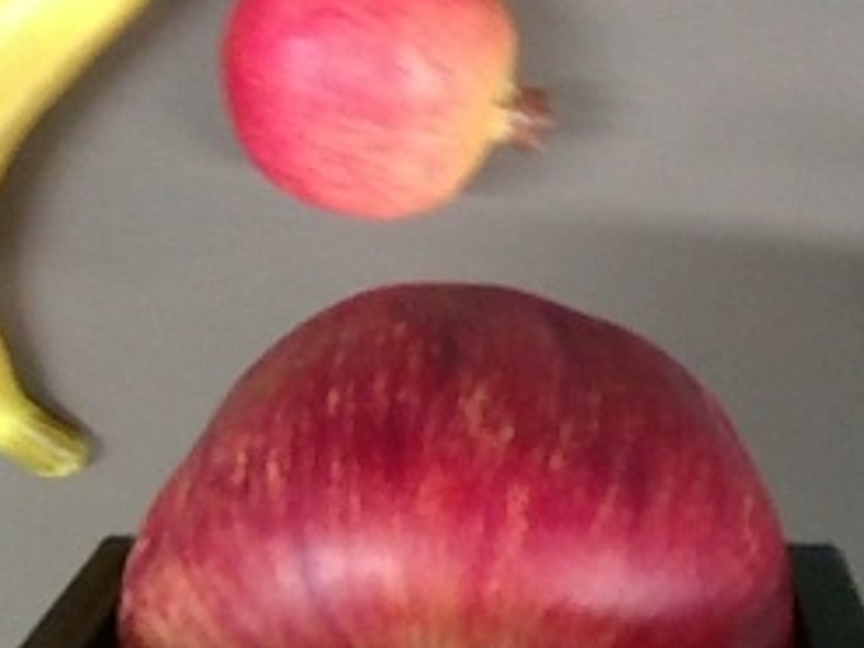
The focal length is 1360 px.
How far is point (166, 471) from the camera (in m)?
0.442
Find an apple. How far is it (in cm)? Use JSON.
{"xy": [452, 628], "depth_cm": 11.9}
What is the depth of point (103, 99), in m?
0.412
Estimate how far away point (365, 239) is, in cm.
41.9
